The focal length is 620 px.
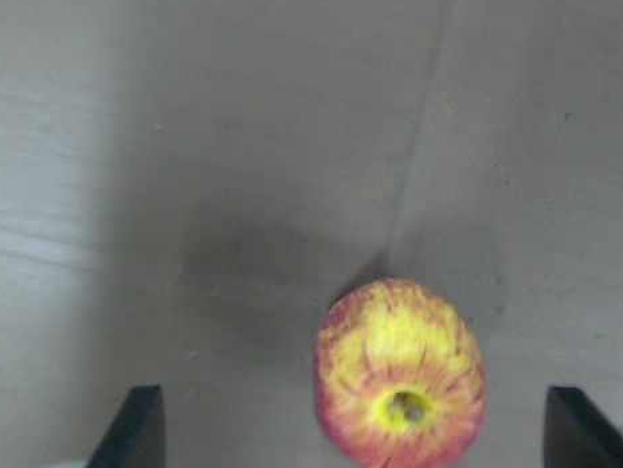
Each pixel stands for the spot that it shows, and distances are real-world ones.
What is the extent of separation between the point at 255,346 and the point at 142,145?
0.098 meters

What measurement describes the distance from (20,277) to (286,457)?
0.140 m

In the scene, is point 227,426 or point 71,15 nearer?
point 71,15

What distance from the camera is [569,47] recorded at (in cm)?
26.0

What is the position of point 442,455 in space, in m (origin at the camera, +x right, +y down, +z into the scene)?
(0.045, 0.076, 0.222)

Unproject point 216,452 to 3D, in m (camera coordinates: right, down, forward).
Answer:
(-0.042, 0.097, 0.281)

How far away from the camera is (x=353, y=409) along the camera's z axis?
21.5 centimetres

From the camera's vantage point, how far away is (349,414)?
0.216 metres

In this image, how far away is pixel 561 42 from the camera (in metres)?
0.259

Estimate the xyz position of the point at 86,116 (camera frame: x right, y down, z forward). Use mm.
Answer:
(-91, -47, 247)

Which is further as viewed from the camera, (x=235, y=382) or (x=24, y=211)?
(x=235, y=382)

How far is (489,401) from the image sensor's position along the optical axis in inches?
11.32

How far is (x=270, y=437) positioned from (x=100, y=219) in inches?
4.78

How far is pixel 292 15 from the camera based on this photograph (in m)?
0.247

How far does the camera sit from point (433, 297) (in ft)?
0.753

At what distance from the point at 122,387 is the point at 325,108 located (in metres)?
0.148

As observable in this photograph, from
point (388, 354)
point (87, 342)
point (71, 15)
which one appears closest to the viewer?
point (388, 354)

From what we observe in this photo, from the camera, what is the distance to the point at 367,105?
25.7 centimetres

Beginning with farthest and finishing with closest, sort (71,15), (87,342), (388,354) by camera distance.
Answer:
1. (87,342)
2. (71,15)
3. (388,354)

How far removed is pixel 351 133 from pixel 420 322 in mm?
86

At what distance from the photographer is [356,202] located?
0.264 m
